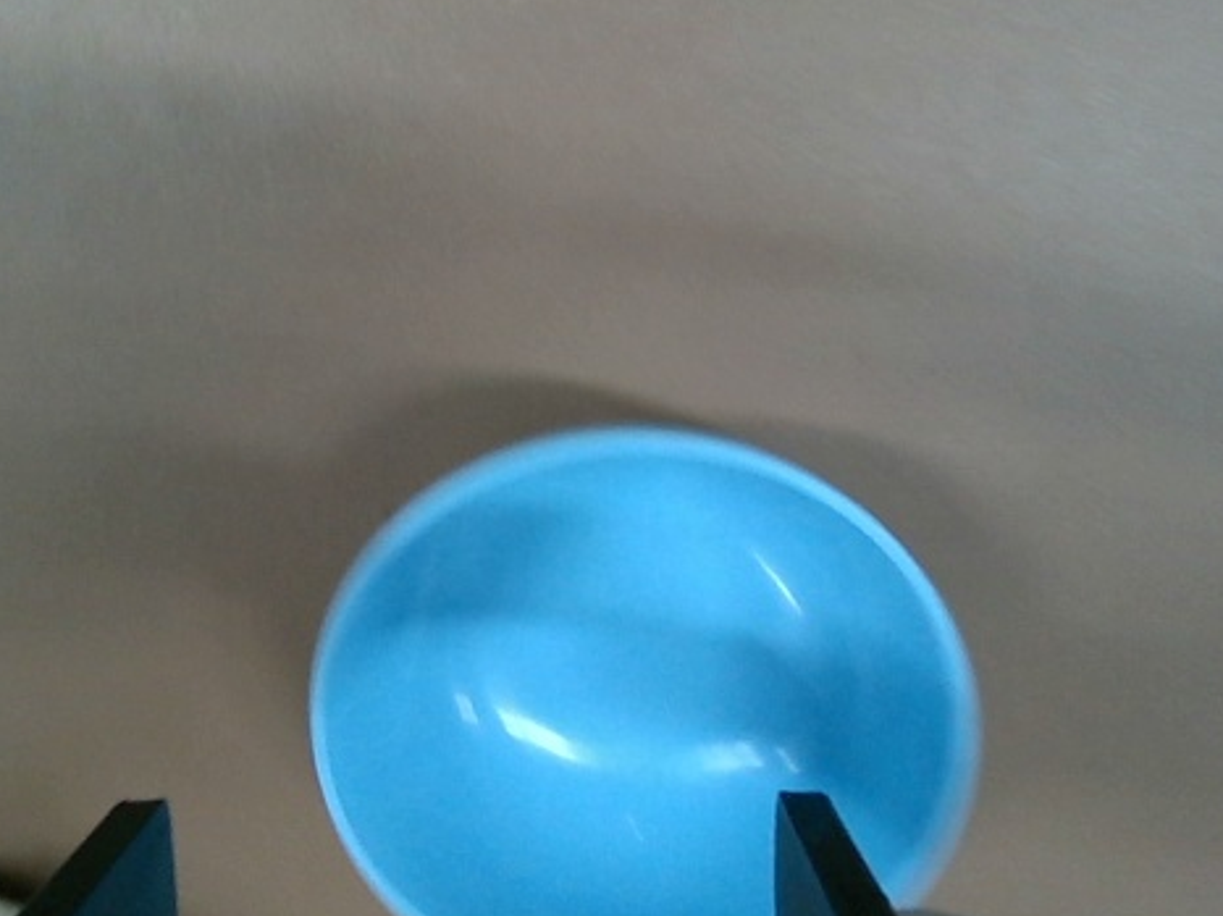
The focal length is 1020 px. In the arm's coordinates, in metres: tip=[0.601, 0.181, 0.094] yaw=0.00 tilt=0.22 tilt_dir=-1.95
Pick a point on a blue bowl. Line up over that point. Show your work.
Blue bowl: at (639, 709)
Going straight down, the gripper lands at: (530, 577)
Offset right in the picture ≈ 0.027 m
Offset up in the picture ≈ -0.038 m
Picture right, in the arm's axes = (cos(yaw), sin(yaw)) = (cos(0.00), sin(0.00)) = (1.000, 0.000)
Picture up, in the arm's axes = (-sin(yaw), cos(yaw)) = (0.000, 1.000)
Move = offset right * picture right + offset up * picture up = 0.027 * (1.000, 0.000) + (-0.038) * (0.000, 1.000) = (0.027, -0.038) m
Goal = tip + move = (0.601, 0.181) + (0.027, -0.038) = (0.628, 0.143) m
Distance to move = sqrt(0.027^2 + (-0.038)^2) = 0.047 m
Lined up before moving (within 0.02 m)? 0.047 >= 0.02, so no
